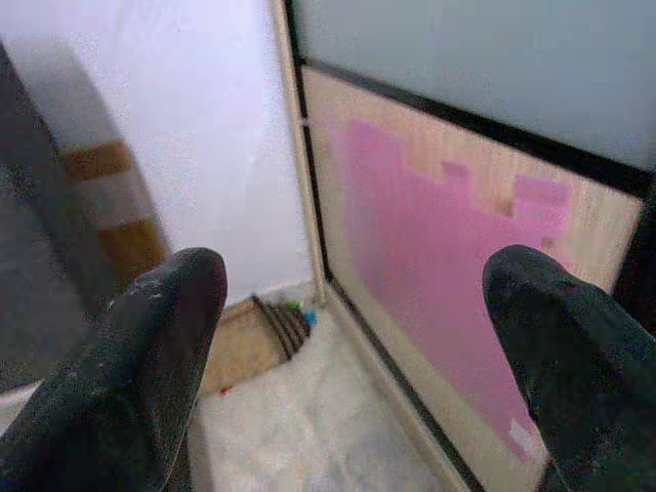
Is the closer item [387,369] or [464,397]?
[464,397]

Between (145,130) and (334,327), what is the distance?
0.654m

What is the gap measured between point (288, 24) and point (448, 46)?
507mm

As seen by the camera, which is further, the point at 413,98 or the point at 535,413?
the point at 413,98

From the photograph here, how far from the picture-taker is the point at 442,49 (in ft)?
1.476

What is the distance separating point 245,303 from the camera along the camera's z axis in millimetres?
1115

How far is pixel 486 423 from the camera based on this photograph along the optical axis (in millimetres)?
580

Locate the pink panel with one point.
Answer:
(442,267)

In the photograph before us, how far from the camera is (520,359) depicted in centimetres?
8.3

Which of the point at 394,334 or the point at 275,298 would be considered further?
the point at 275,298

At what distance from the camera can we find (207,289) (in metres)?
0.088

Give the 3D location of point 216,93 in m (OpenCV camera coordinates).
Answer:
(-0.242, -0.320, 0.881)

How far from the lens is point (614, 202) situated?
12.18 inches

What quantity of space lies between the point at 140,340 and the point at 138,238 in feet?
3.087

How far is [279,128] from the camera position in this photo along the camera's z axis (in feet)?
3.178

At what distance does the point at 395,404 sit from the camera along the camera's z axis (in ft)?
2.907

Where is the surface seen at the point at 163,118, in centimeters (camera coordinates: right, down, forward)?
(-34.7, -26.2, 86.2)

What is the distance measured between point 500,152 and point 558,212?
0.271 feet
